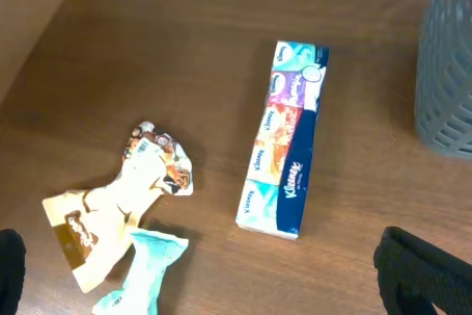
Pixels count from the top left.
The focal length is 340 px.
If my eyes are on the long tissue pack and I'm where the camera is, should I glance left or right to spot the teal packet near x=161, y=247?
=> Left.
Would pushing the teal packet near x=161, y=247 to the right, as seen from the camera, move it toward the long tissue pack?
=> Yes.
